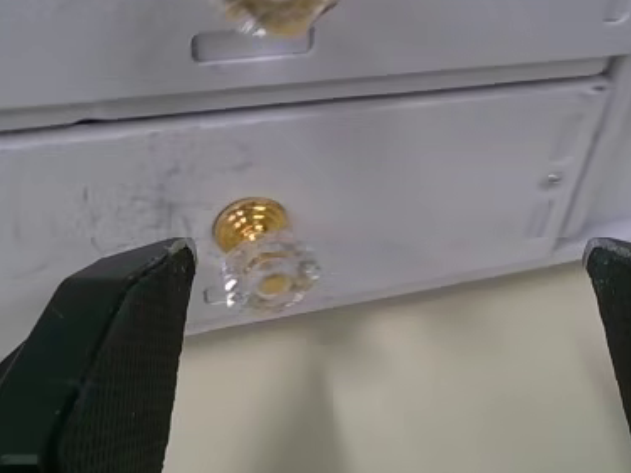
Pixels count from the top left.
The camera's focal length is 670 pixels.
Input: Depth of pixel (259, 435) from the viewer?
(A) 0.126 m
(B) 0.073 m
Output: A
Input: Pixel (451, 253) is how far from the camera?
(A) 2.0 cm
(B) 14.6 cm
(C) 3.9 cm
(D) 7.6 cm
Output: B
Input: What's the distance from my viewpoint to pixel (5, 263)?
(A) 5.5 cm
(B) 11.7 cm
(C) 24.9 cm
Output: B
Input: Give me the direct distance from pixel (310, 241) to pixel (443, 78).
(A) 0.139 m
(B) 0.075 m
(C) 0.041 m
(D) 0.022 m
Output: C
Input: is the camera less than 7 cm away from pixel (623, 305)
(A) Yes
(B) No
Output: B
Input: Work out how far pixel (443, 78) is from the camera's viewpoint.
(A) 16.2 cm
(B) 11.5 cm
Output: B
